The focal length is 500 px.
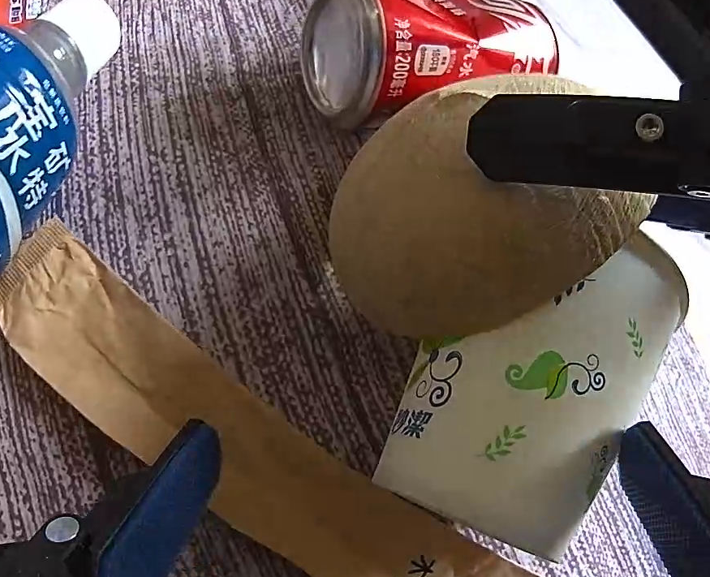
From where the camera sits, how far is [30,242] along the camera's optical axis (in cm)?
12.8

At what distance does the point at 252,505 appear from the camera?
0.401 ft

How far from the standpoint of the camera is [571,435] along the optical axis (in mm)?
104

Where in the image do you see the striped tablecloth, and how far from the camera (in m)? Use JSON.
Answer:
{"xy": [237, 7], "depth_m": 0.201}

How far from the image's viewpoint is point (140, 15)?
0.603 feet

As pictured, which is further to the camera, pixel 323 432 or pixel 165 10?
pixel 165 10

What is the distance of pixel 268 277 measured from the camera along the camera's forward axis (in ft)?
0.50

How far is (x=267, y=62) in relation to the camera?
191 millimetres

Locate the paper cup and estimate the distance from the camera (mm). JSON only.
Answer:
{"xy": [529, 405], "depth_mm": 107}

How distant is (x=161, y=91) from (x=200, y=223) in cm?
6.3

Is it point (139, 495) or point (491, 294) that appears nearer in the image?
point (139, 495)

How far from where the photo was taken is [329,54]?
16.1cm

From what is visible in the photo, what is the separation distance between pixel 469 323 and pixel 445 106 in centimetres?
5.5

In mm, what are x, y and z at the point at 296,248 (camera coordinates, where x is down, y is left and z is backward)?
(-13, 19, -161)

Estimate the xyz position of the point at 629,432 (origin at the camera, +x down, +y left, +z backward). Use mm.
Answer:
(34, -63, -100)

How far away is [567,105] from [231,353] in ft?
0.36

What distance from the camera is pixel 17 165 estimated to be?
101 millimetres

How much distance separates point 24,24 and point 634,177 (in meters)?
0.17

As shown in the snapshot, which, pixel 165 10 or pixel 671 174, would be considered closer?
pixel 671 174
